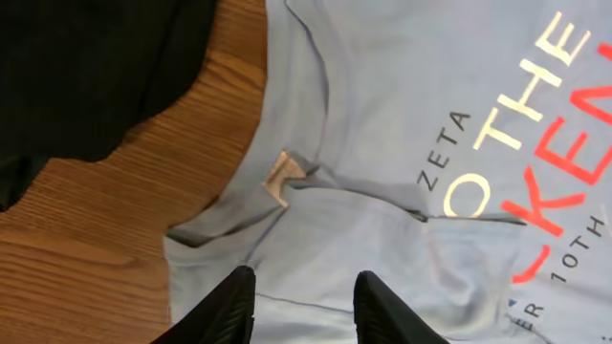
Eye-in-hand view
How far off is the surface at column 195, row 23 from the surface at column 18, row 318? Tell me briefly. Answer: It's about 10.5 inches.
Nearer to camera: the black garment located at column 97, row 67, or the blue cloth located at column 402, row 115? Tell me briefly. Answer: Closer: the black garment
What's the distance from my viewpoint to the surface at column 494, row 256? Tell me briefly. Answer: Close to 9.5 inches.
What is the distance between the camera and the surface at column 195, row 23? Tell me briefly. Answer: I'd estimate 6.9 inches.
Along the viewing direction, how far away is the surface at column 429, row 151? Tell me briefly. Answer: Looks like 8.6 inches.
Which one is more in the foreground, the surface at column 18, row 318 or the surface at column 158, row 126? Tell me briefly. Answer: The surface at column 158, row 126, it seems.
How far is the surface at column 448, row 210 from me, looking through this camera? Tell me briefly. Answer: Close to 9.1 inches.
